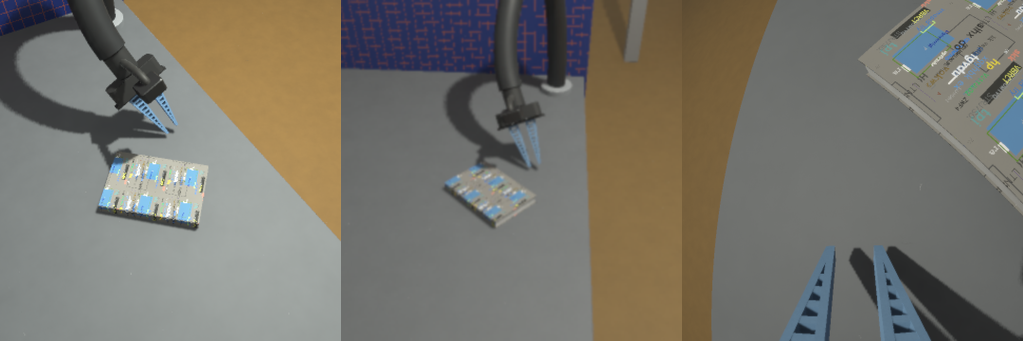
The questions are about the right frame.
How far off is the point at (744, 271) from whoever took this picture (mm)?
around 170 millimeters
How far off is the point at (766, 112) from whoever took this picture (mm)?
around 195 millimeters
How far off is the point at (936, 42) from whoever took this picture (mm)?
around 138 millimeters
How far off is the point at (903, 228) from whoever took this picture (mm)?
around 140 millimeters
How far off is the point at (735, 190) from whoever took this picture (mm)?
around 189 millimeters
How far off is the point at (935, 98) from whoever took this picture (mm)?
around 131 millimeters
